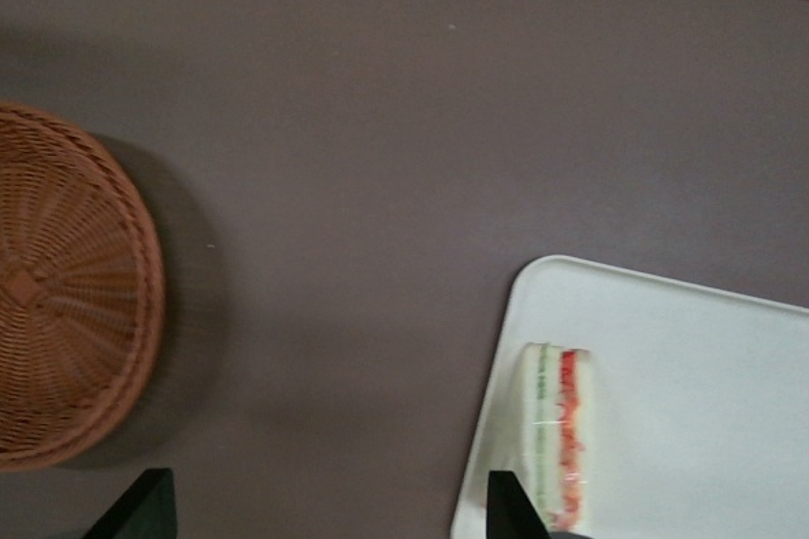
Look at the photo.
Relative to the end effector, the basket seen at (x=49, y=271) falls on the left.
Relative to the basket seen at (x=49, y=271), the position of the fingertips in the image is lower.
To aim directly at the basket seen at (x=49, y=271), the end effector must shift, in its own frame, up.
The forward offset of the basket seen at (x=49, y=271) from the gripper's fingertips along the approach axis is 30 cm.
